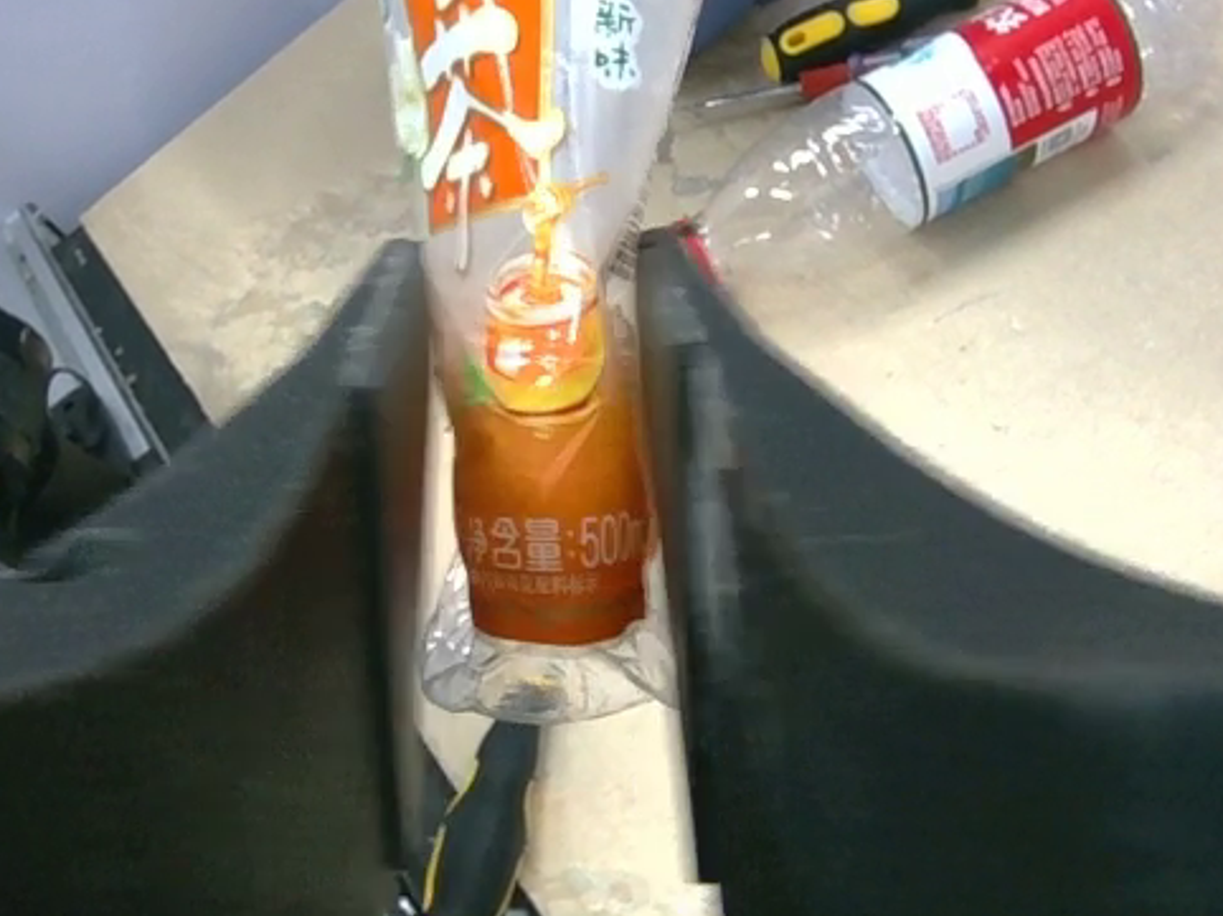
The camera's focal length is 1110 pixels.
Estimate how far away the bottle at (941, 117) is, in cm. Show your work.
Actual span ≈ 19.8 cm
Edge pixels: (697, 221), (1215, 1)
Span in the image = sqrt((1215 - 697)^2 + (221 - 1)^2) = 563 px
Depth = focal length * actual span / span in the image = 1110 * 19.8 / 563 = 39.0 cm
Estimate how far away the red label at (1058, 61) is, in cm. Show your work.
Actual span ≈ 4.9 cm
Edge pixels: (995, 91), (1131, 28)
Span in the image = sqrt((1131 - 995)^2 + (91 - 28)^2) = 150 px
Depth = focal length * actual span / span in the image = 1110 * 4.9 / 150 = 36.3 cm
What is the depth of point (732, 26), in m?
0.52
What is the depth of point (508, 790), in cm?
37.0
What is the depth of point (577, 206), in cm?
11.3
